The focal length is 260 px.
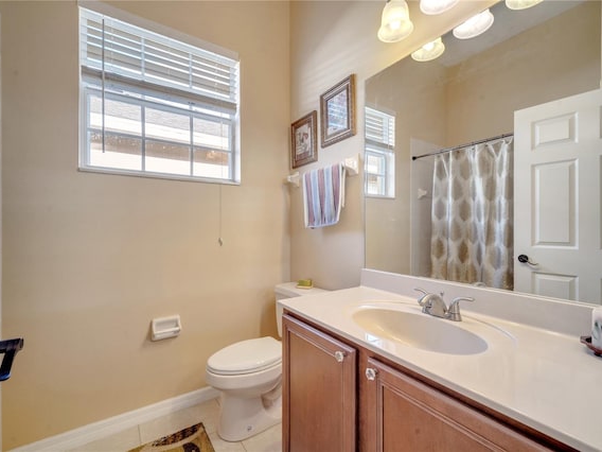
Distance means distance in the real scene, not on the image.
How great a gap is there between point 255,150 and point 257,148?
0.07 ft

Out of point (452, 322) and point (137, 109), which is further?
point (137, 109)

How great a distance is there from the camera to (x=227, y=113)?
1971mm

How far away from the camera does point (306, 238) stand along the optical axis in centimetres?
198

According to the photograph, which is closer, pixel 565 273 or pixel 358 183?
pixel 565 273

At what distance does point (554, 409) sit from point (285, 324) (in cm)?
87

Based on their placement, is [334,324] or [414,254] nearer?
[334,324]

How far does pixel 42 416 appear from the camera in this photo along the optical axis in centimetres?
141

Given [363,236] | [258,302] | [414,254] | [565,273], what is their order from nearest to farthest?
1. [565,273]
2. [414,254]
3. [363,236]
4. [258,302]

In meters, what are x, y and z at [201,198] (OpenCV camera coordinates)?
(-0.67, -0.18, 1.81)

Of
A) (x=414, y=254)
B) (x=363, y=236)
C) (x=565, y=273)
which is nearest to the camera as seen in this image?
(x=565, y=273)

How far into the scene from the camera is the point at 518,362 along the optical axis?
636mm

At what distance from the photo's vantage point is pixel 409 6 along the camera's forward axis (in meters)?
1.26

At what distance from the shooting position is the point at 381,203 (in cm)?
146

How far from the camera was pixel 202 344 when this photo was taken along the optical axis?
1.81 meters

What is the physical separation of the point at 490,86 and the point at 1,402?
263 cm

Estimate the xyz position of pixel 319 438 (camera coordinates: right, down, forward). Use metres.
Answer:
(0.07, 0.75, 0.93)

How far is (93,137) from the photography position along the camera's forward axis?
157 cm

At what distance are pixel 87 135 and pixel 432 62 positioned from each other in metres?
1.89

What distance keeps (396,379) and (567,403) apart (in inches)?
12.9

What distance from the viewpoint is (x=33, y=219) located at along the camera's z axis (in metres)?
1.38

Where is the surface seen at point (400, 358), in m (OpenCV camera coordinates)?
(0.26, 0.34, 0.67)

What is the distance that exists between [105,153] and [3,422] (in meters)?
1.45
